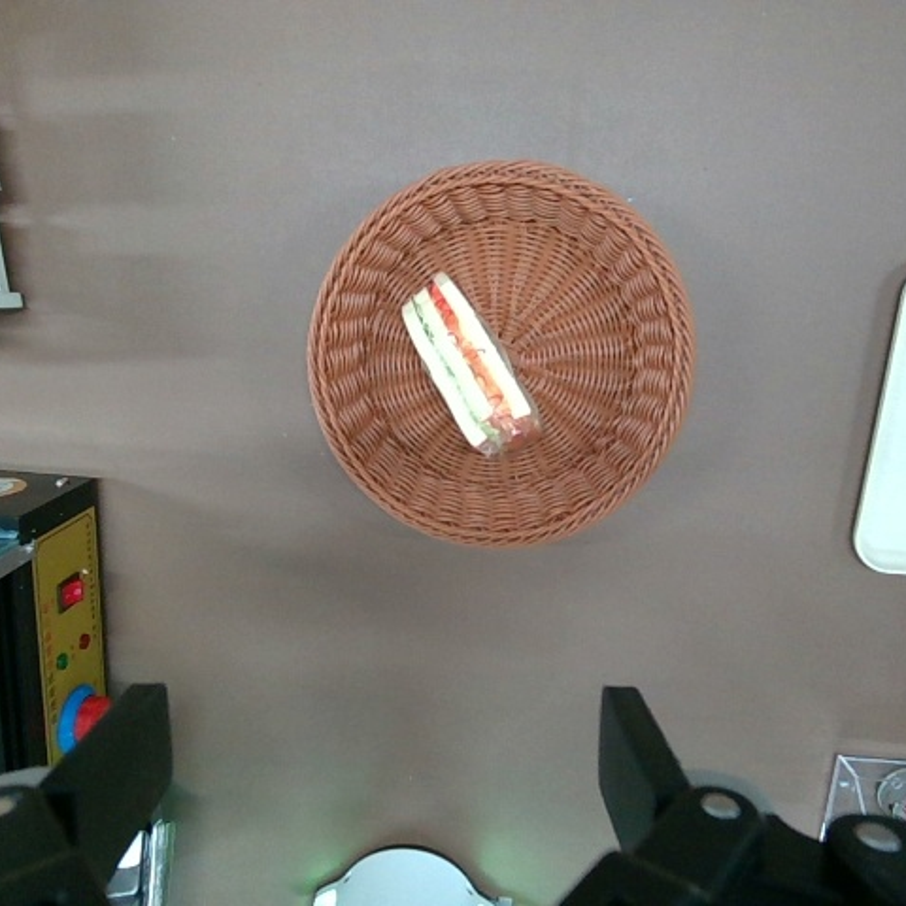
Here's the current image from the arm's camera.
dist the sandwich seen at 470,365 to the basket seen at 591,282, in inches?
5.3 in

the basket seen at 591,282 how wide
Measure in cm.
29.1 cm

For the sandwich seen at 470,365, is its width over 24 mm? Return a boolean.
True

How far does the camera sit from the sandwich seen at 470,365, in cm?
52.0 cm

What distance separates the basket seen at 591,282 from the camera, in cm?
57.8 cm

